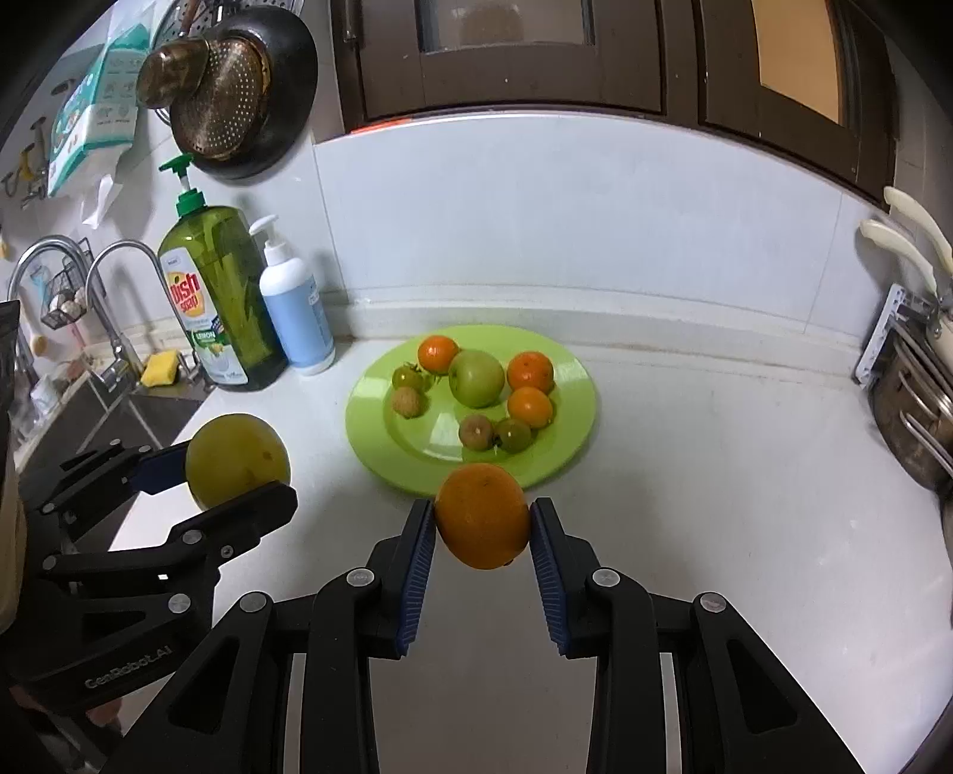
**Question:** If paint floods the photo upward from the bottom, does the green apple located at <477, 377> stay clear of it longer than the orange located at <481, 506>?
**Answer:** yes

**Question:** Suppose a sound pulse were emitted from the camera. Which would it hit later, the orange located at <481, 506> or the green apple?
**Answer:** the green apple

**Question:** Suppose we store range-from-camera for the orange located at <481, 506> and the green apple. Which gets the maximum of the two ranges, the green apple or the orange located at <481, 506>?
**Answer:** the green apple

